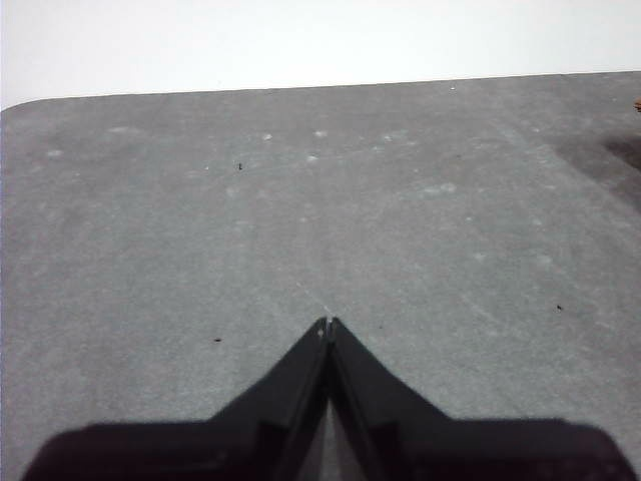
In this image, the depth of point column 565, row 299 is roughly 30 cm.
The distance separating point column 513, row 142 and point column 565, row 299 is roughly 27 cm.
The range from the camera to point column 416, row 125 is 57 cm.
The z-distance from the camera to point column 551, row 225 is 37 cm.
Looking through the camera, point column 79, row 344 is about 27 cm away.
